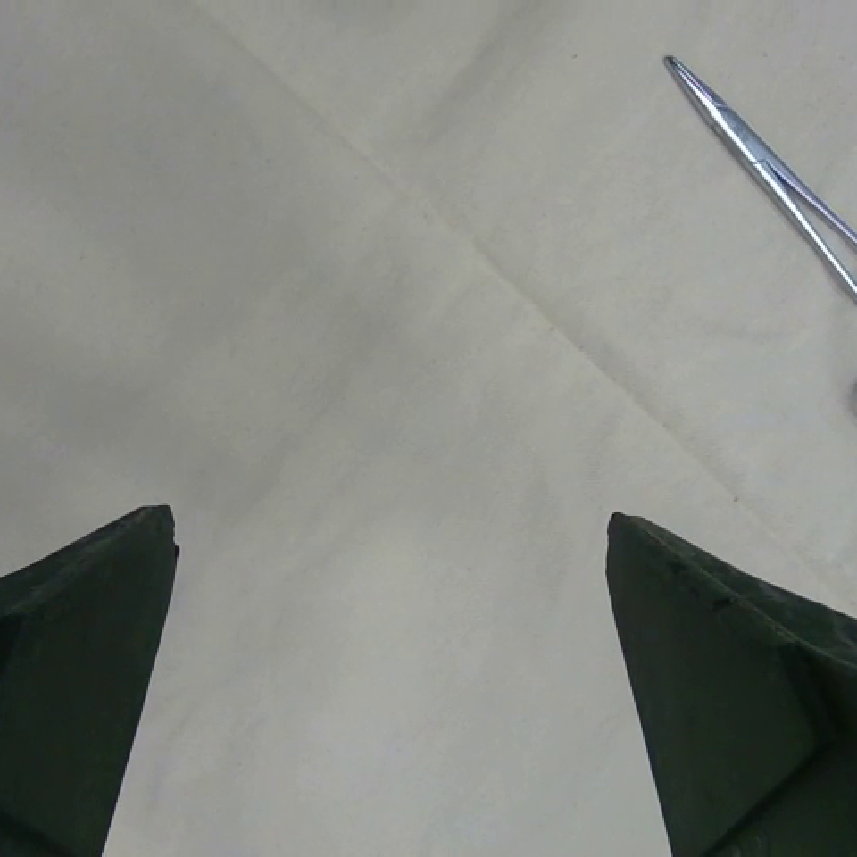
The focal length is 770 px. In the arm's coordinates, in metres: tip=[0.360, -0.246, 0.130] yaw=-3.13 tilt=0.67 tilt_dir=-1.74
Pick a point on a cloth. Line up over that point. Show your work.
Cloth: at (325, 272)
Spot straight below the gripper: (348, 419)
Gap right in the picture ≈ -0.006 m
Gap up in the picture ≈ 0.047 m
Picture right, in the arm's axes = (cos(yaw), sin(yaw)) = (cos(-3.13), sin(-3.13)) = (-1.000, -0.012)
Picture up, in the arm's axes = (-sin(yaw), cos(yaw)) = (0.012, -1.000)
Move = gap right · picture right + gap up · picture up = -0.006 · (-1.000, -0.012) + 0.047 · (0.012, -1.000) = (0.007, -0.047) m
Target = tip + move = (0.360, -0.246) + (0.007, -0.047) = (0.367, -0.293) m
Distance to move = √(0.007² + (-0.047)²) = 0.048 m
Lined up to begin with (within 0.02 m)? 0.048 ≥ 0.02, so no
